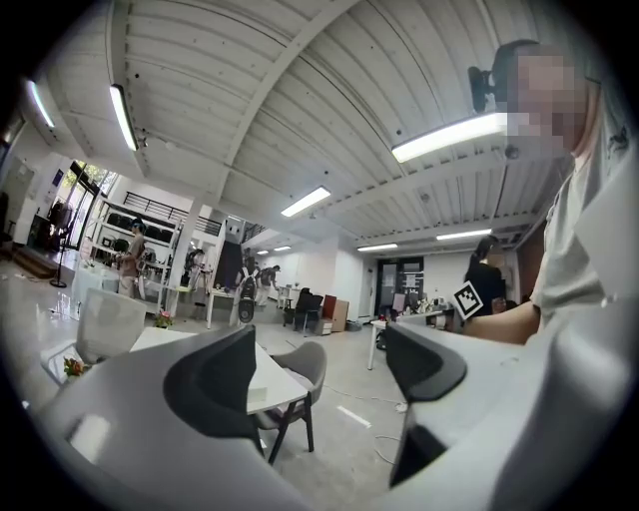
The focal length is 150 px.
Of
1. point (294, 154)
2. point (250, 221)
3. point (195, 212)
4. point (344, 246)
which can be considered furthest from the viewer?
point (344, 246)

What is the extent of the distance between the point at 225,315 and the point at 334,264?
3251 millimetres

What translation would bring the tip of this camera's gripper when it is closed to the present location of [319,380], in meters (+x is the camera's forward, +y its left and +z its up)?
(0.591, 0.034, -0.671)

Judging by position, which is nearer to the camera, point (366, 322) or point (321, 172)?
point (321, 172)

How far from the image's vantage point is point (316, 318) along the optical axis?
3.57 m

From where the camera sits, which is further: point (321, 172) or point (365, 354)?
point (365, 354)

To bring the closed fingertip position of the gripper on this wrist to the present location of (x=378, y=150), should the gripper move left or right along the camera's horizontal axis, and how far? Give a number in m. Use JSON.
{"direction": "right", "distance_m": 0.697}

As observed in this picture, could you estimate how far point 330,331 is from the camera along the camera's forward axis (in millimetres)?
3821

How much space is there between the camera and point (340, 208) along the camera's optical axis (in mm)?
2898

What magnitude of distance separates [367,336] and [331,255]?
259.9cm

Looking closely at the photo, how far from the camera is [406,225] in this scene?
3415mm

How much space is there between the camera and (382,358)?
7.665 feet

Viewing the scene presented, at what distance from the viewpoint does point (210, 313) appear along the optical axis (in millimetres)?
2450

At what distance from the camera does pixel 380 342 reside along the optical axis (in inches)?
116.68

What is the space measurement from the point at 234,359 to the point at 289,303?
15.239ft

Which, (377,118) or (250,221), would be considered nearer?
(377,118)

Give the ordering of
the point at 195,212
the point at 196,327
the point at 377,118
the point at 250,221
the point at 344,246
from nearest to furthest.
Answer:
the point at 377,118 → the point at 196,327 → the point at 195,212 → the point at 250,221 → the point at 344,246

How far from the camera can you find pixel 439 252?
13.382 feet

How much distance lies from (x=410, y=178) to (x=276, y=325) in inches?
172.16

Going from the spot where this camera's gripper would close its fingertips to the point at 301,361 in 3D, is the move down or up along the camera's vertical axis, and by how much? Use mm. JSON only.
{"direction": "down", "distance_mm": 734}

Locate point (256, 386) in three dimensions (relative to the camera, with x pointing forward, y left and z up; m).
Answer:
(0.452, 0.269, -0.534)

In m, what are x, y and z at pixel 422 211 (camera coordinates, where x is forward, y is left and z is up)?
(2.712, -2.046, 0.875)

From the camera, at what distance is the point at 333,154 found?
182.4 cm

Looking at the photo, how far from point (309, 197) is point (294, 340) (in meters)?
2.79

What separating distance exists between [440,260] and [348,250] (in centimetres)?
309.2

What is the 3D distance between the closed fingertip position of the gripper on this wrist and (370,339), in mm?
4176

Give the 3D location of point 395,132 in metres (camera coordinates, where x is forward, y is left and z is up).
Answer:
(1.331, -0.820, 1.379)
